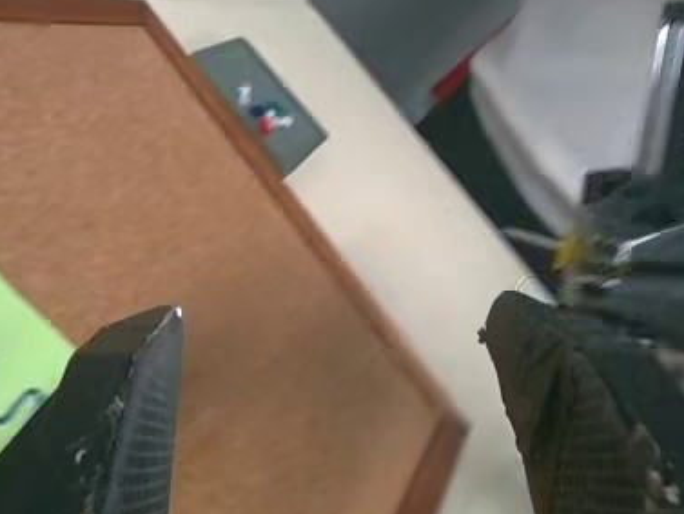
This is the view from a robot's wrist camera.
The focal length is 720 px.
Estimate how far from the lens point (57, 420) is.
A. 3.5 cm
B. 6.9 cm
B. 6.9 cm

depth from camera for point (463, 513)
A. 35.4 cm
B. 23.4 cm
A. 35.4 cm

Depth estimate for point (508, 358), please.
A. 10.4 cm
B. 15.2 cm
A. 10.4 cm

From where the camera stands, is point (37, 422) or point (403, 128) closer?
A. point (403, 128)
B. point (37, 422)
B. point (37, 422)

Check which of point (156, 449) and point (113, 169) is farther from the camera.
A. point (156, 449)
B. point (113, 169)
B. point (113, 169)

How far from point (37, 422) is point (463, 513)?
A. 15.0 cm
B. 31.8 cm
B. 31.8 cm

